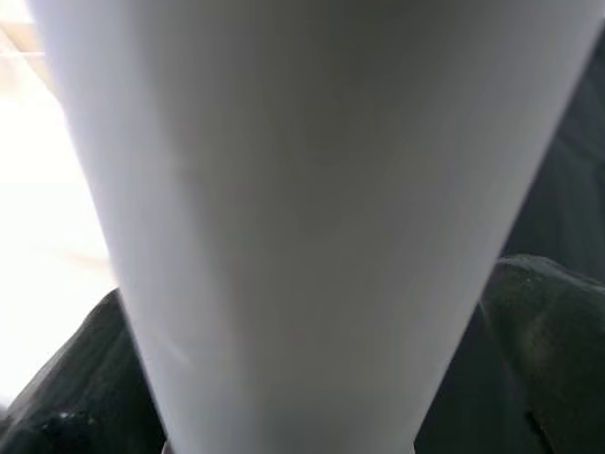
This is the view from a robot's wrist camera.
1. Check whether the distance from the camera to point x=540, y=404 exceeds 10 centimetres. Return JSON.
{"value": false}
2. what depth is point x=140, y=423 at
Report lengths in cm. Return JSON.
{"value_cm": 6.2}
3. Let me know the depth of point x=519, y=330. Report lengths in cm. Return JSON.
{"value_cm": 7.8}
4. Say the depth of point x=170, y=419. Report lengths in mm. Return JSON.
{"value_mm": 65}
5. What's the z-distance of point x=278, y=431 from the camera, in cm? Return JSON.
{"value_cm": 5.7}
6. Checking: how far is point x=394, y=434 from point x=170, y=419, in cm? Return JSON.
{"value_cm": 3.2}
